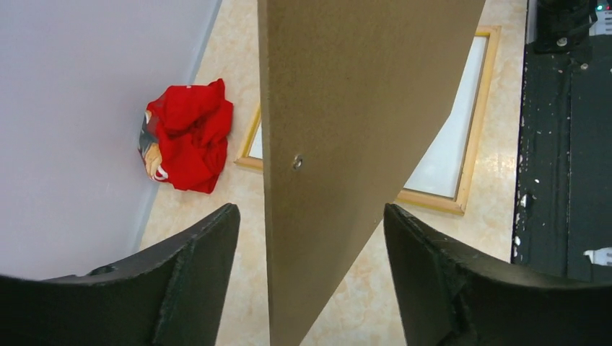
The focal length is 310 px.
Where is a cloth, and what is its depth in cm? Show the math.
Position in the image: (188, 115)
Edges: (176, 188), (193, 85)
Size in pixels = √((193 − 176)² + (188 − 85)²) = 104 px
Real size ≈ 23.1 cm
Depth = focal length × real size / size in pixels = 310 × 23.1 / 104 = 68.9 cm
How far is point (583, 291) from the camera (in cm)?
4.2
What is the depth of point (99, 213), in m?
0.636
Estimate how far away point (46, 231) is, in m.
0.555
